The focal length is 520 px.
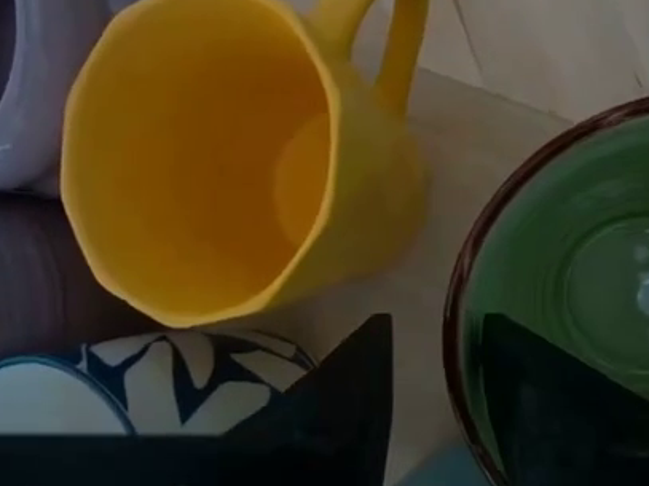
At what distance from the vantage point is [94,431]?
5.41 inches

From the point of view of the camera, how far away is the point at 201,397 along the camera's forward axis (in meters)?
0.154

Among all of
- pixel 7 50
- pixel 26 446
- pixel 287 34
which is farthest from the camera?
pixel 7 50

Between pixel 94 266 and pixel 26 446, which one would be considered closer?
pixel 26 446

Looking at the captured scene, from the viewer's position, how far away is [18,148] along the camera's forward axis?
0.161 m

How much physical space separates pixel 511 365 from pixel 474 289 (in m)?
0.022

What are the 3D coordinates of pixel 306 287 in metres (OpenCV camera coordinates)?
(-0.004, 0.011, 0.134)

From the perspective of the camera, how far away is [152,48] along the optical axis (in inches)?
6.09

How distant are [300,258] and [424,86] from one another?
12.2 centimetres

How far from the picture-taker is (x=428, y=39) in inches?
13.94

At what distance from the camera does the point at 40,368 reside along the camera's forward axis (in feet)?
0.476

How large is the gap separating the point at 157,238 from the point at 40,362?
1.80 inches

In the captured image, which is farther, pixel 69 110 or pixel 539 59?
pixel 539 59

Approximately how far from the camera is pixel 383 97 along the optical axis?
0.532 ft

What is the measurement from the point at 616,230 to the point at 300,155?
130 millimetres

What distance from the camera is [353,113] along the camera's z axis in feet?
0.393

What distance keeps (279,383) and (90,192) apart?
0.291 feet

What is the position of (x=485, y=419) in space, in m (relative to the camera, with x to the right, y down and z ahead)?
(0.032, 0.035, 0.098)

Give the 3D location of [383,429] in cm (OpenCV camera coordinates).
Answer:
(1.0, 3.1, 8.4)

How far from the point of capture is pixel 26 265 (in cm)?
17.9

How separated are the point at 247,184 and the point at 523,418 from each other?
0.518ft

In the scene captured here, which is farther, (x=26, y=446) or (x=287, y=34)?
(x=287, y=34)

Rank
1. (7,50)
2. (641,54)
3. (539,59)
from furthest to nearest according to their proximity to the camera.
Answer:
(539,59) > (641,54) > (7,50)
